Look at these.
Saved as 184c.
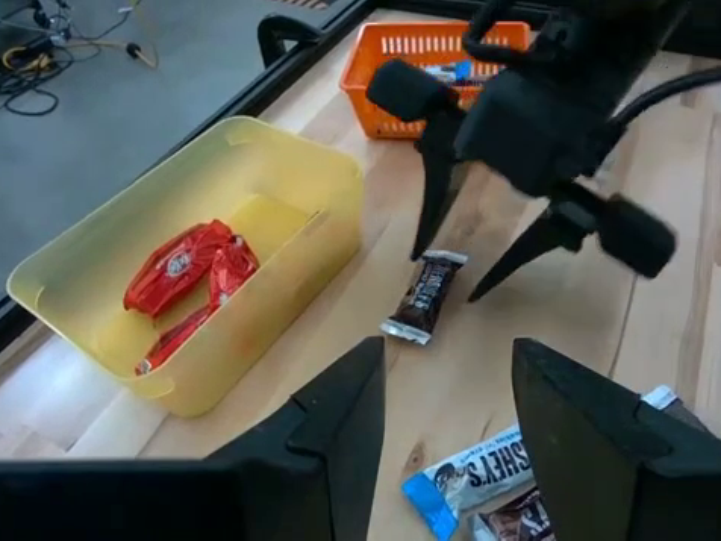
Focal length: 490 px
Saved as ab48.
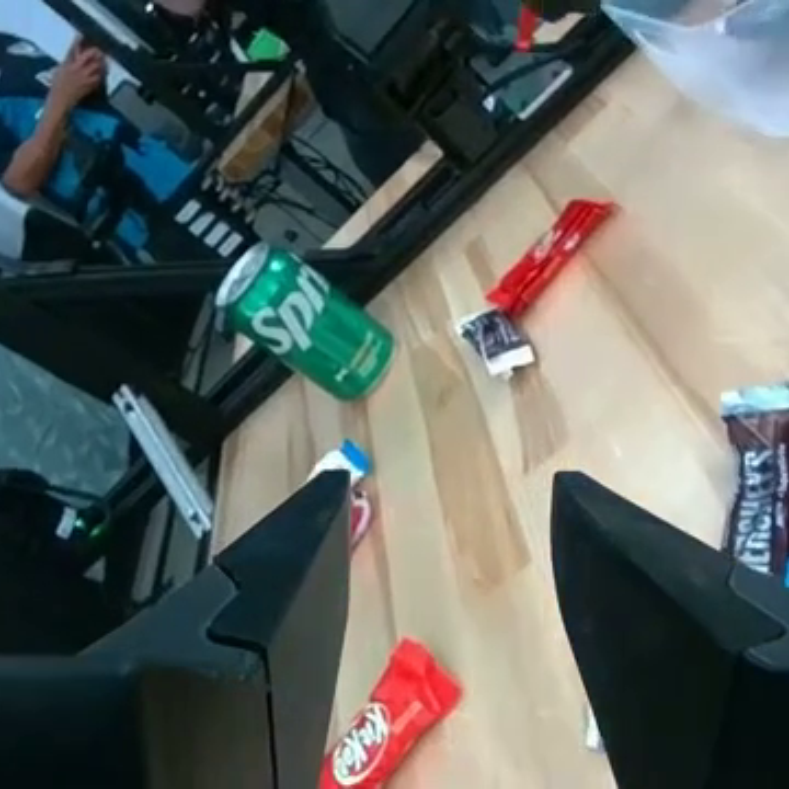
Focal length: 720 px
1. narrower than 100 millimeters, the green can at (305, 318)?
Yes.
